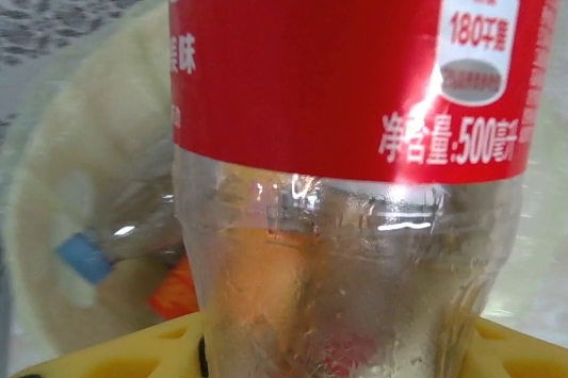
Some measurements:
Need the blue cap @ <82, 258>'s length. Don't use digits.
thirty millimetres
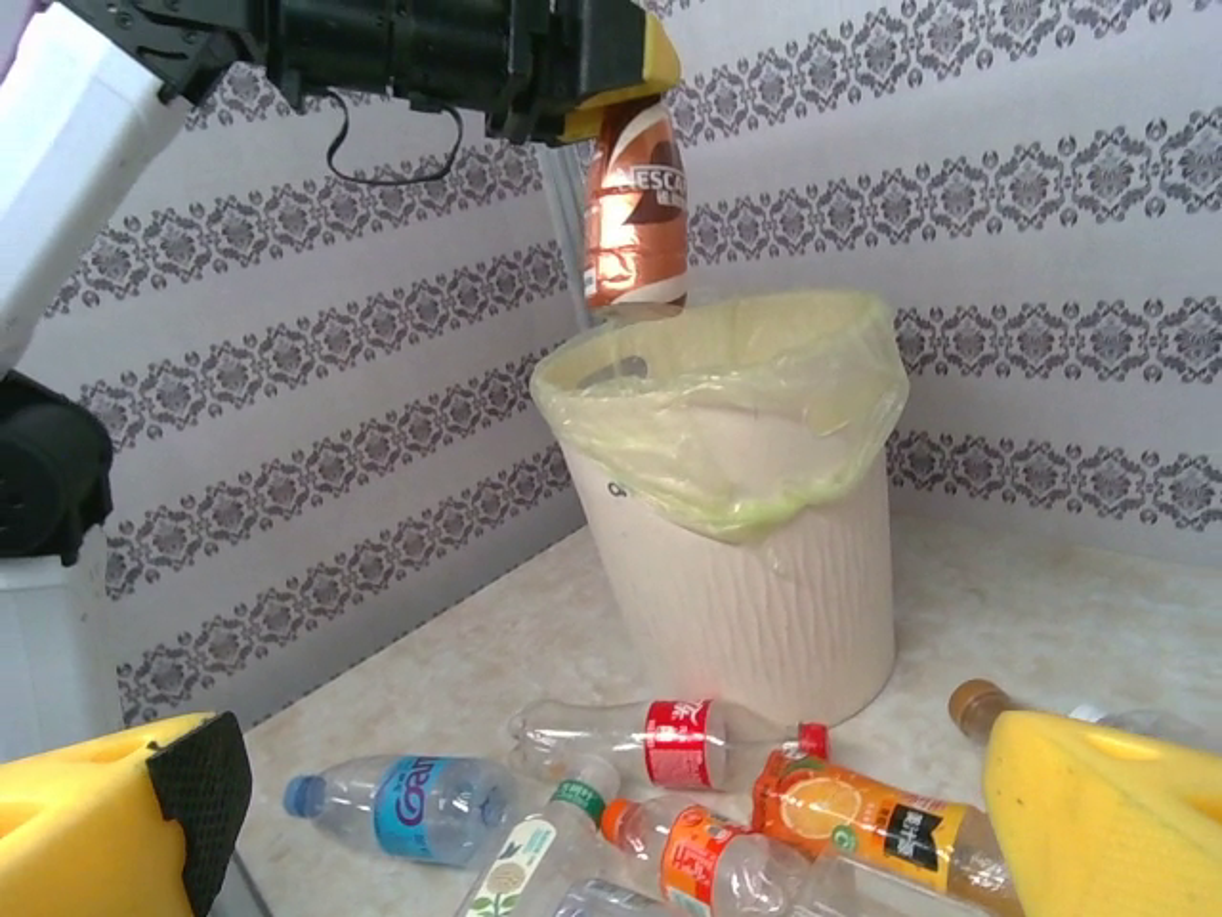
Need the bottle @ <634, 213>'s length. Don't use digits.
one hundred ten millimetres
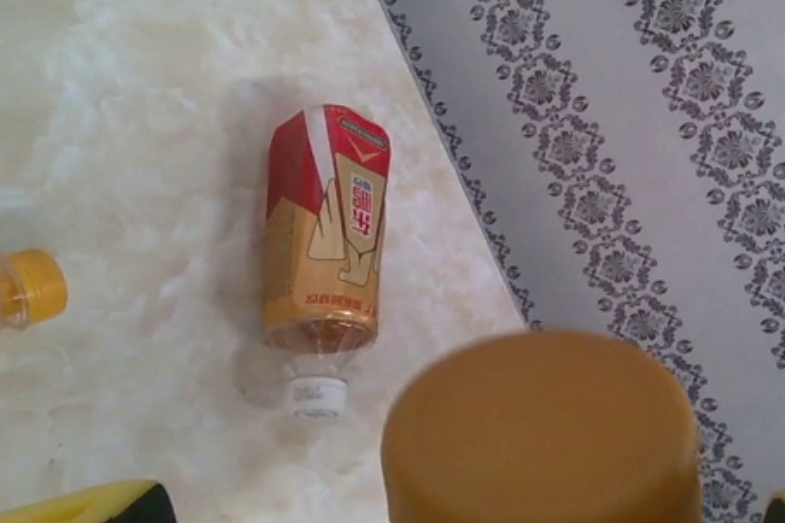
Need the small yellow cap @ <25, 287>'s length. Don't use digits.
twenty-seven millimetres
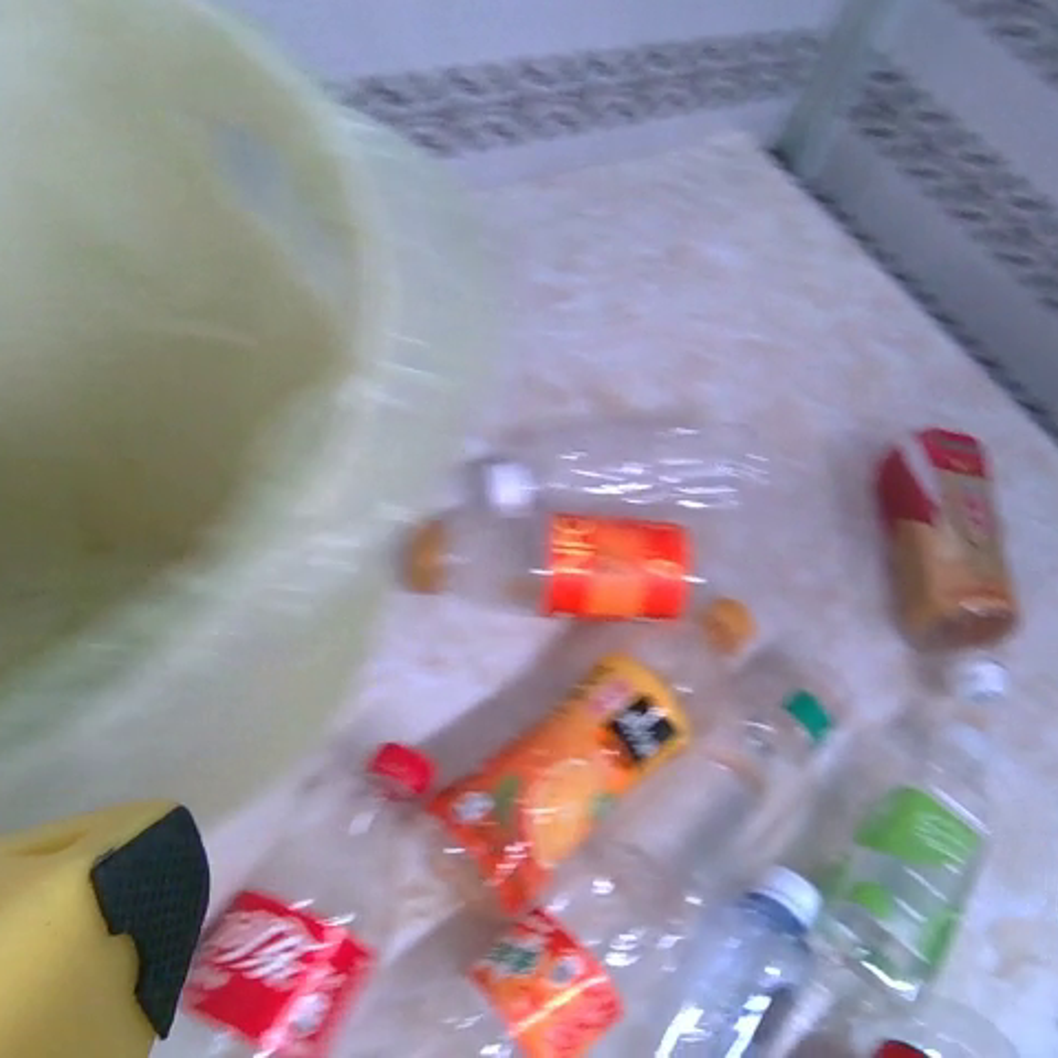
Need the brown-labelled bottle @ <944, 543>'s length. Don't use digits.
one hundred forty-five millimetres
